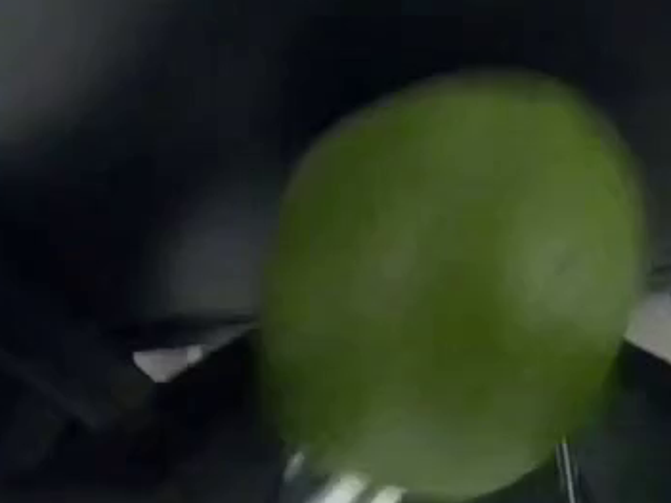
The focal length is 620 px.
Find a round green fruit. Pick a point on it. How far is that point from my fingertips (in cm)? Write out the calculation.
Where the fingertips would meet: pixel (432, 351), depth ~ 11.0 cm
Round green fruit: pixel (448, 284), depth ~ 7.4 cm
Forward = object depth - fingertip depth = 7.4 - 11.0 = -3.6 cm
Right of the fingertips ~ -0.1 cm
Down from the fingertips ~ -1.4 cm
Distance = sqrt(forward**2 + right**2 + down**2) = sqrt((-3.6)**2 + (-0.1)**2 + (-1.4)**2) = 3.9 cm
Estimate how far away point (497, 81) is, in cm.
8.5
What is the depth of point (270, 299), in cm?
8.3
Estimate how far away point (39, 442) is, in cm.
11.5
